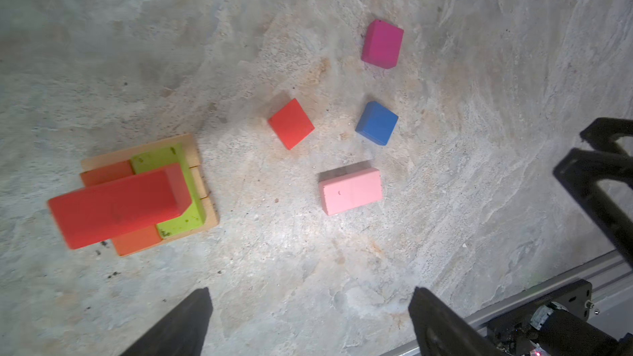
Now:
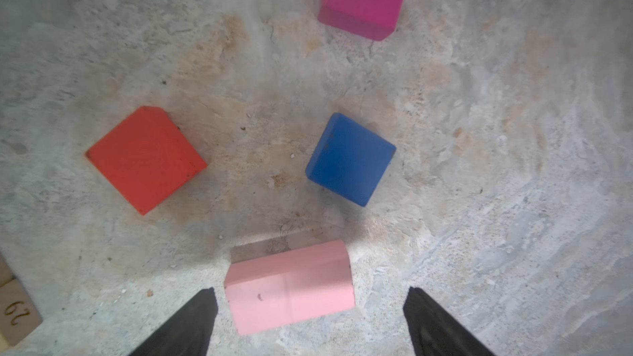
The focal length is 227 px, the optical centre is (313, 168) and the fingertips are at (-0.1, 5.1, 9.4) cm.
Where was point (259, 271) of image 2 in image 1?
[338, 179]
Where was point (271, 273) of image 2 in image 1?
[345, 179]
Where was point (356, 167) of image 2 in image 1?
[382, 125]
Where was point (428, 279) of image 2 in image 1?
[413, 190]
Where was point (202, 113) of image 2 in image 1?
[309, 102]
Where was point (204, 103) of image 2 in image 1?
[311, 97]
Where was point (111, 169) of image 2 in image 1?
[278, 127]
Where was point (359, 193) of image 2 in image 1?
[383, 137]
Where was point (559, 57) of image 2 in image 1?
[463, 76]
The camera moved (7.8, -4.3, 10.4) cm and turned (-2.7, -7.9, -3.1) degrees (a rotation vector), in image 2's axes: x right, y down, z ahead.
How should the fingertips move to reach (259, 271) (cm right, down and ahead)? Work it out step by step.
Same point in image 1: (338, 179)
Lens distortion: small
Corrected for the turn = (338, 179) rotated by (2.7, 7.9, 3.1) degrees = (370, 171)
Parallax in x = 370 - 259 = 111 px
Pixels from centre = 370 - 313 = 57 px
Depth = (focal length * move right - pixels from centre * move ahead) / parallax = (227 * 7.8 - 57 * 10.4) / 111 = (1770.6 - 592.8) / 111 = 1177.8 / 111 = 10.6 cm
Right of the camera ≈ -2.5 cm
Down from the camera ≈ 4.4 cm
From the fingertips = (right, down, depth) - fingertips = (-2.5, 4.4, 10.6) - (-0.1, 5.1, 9.4) = (-2.4, -0.7, 1.2) cm
If I closed now, would that point be between the fingertips? maybe
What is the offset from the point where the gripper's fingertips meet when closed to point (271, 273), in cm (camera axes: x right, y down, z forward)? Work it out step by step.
Same point in image 1: (345, 179)
Lens distortion: small
Corrected for the turn = (345, 179) rotated by (2.7, 7.9, 3.1) degrees = (377, 171)
Parallax in x = 377 - 271 = 106 px
Pixels from centre = 377 - 313 = 64 px
Depth = (focal length * move right - pixels from centre * move ahead) / parallax = (227 * 7.8 - 64 * 10.4) / 106 = (1770.6 - 665.6) / 106 = 1105 / 106 = 10.4 cm
Right of the camera ≈ -1.9 cm
Down from the camera ≈ 4.4 cm
From the fingertips = (right, down, depth) - fingertips = (-1.9, 4.4, 10.4) - (-0.1, 5.1, 9.4) = (-1.8, -0.7, 1.0) cm
If I closed now, would that point be between the fingertips? maybe
